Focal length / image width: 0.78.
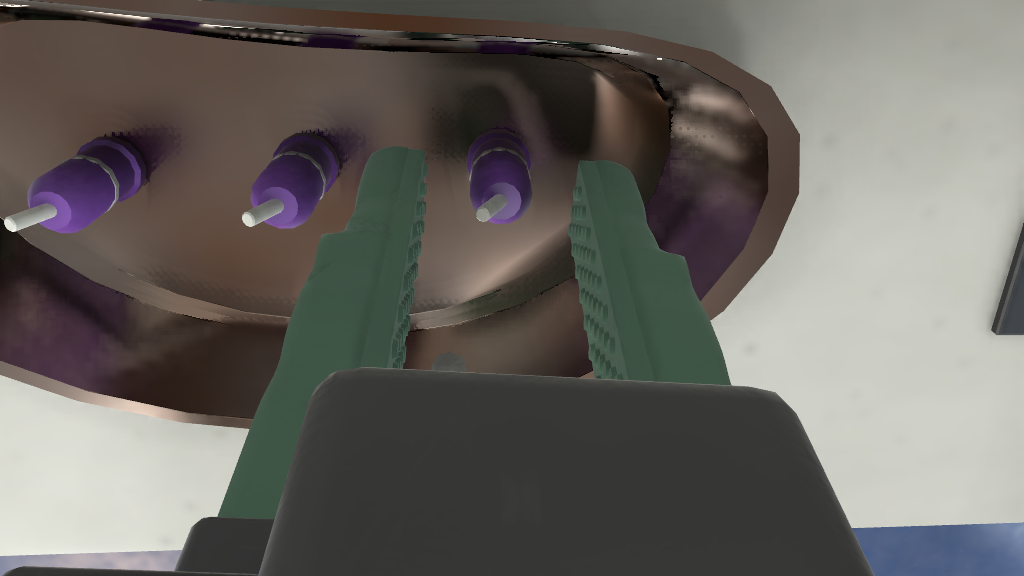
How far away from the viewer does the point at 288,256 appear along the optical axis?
201 mm

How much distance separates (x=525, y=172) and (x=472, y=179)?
0.011 meters

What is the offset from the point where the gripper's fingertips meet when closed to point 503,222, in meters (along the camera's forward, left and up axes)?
(0.000, -0.001, -0.007)

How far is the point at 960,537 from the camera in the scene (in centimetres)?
144.2

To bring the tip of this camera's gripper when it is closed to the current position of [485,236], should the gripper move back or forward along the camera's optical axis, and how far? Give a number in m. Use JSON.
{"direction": "forward", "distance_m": 0.033}

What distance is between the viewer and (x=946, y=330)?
21.9cm

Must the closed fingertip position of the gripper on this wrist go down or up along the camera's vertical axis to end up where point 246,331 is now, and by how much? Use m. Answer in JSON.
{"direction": "down", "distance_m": 0.031}

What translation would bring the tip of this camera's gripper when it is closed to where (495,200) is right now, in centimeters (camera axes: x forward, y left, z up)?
(-0.8, 0.1, -0.3)

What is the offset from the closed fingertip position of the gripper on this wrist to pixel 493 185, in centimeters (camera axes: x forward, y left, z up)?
(-0.6, 0.1, 0.0)

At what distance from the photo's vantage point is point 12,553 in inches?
9.43

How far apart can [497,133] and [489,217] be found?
0.118 ft

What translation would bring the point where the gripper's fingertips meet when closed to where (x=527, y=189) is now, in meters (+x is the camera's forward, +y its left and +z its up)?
(-0.003, -0.006, 0.000)

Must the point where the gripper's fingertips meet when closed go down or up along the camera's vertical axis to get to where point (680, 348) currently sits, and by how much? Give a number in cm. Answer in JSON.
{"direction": "down", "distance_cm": 2.8}

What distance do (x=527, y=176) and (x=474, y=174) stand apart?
11mm

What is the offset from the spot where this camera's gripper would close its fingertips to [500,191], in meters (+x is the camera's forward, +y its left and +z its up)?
(-0.005, 0.000, -0.001)

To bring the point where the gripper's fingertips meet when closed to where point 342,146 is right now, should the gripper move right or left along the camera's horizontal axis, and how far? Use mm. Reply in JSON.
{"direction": "left", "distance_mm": 37}

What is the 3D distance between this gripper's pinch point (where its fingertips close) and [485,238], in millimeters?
34

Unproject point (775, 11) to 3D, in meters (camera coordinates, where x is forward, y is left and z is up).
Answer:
(0.182, -0.060, 0.063)

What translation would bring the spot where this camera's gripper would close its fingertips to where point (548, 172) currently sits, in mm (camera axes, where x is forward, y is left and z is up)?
(26, -11, 8)

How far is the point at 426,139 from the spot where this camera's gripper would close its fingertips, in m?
0.032
